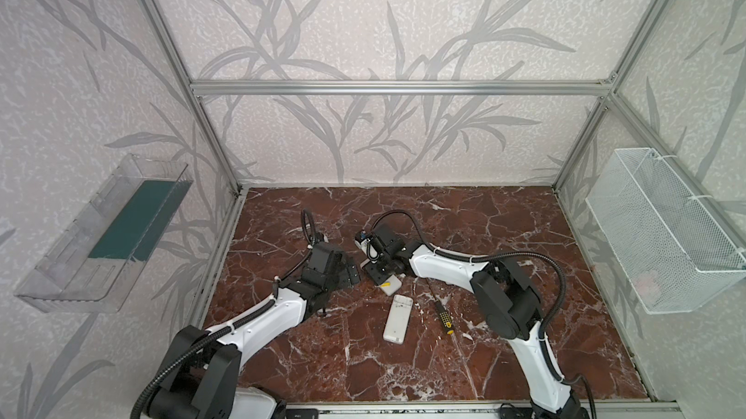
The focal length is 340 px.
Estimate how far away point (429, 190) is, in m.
1.25
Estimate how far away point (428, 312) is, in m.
0.94
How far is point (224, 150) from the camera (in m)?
1.16
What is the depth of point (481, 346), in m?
0.88
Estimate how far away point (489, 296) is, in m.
0.56
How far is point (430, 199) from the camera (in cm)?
121.7
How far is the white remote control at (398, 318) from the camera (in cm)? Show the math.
Endpoints: (392, 342), (405, 295)
Actual span ≈ 13.2 cm
Span in pixels = √((405 - 392)² + (342 - 295)²) = 49 px
Depth = focal length · actual span / span in pixels = 340 · 13.2 / 49 = 91.6 cm
